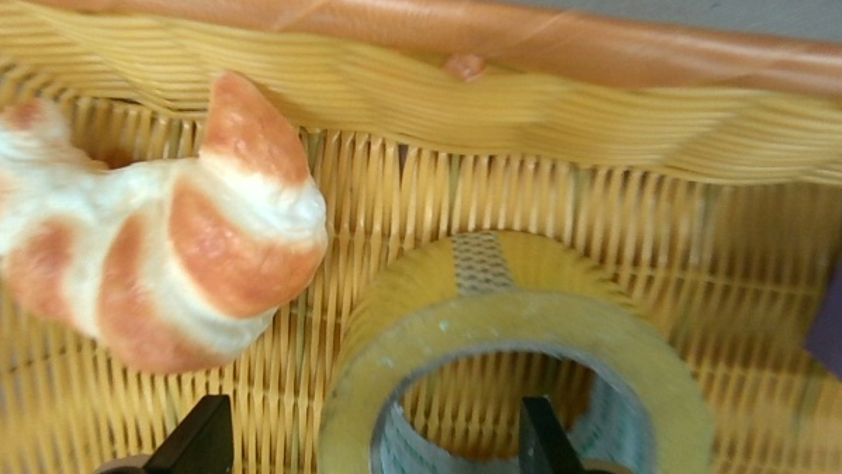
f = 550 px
Input: Knock the croissant toy into the tape: which way does the tape go on camera, left or right?
Output: Right.
Input: To move the croissant toy farther from the frame's centre, would a right or left pan of the camera help?
Output: Right.
